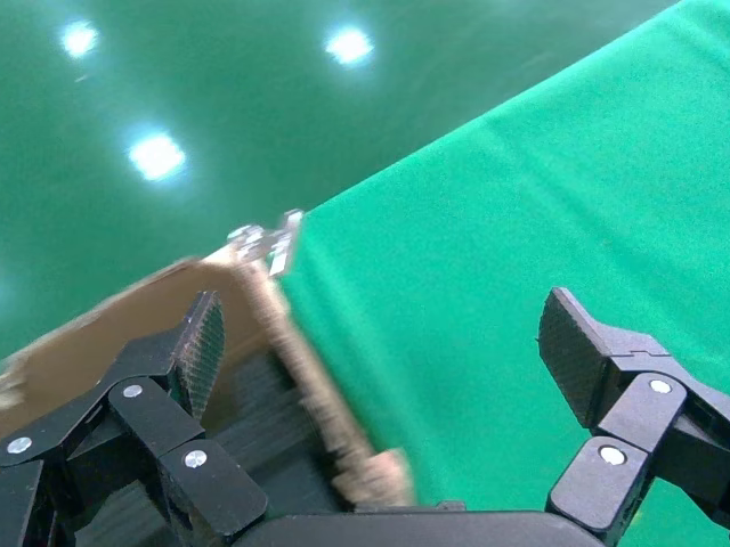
Distance from the spot at <386, 424> to the spot at <651, 264>? I need it in centimetres. Leave out the unit.
Answer:
28.8
Please report the distance between the lens and the spot at <598, 177>. I need it in centimetres. Leave out the unit.
Answer:
49.8
The spot at <651, 264> is how far from the camera? I need it in centimetres. Leave out the unit.
Answer:
46.9
Determine whether the spot at <639, 180> or the spot at <386, 424> is closer to the camera.
Answer:
spot at <386, 424>
What is the distance between the camera and the spot at <595, 236>? I need it in centimetres. Leave out the unit.
Answer:
47.8
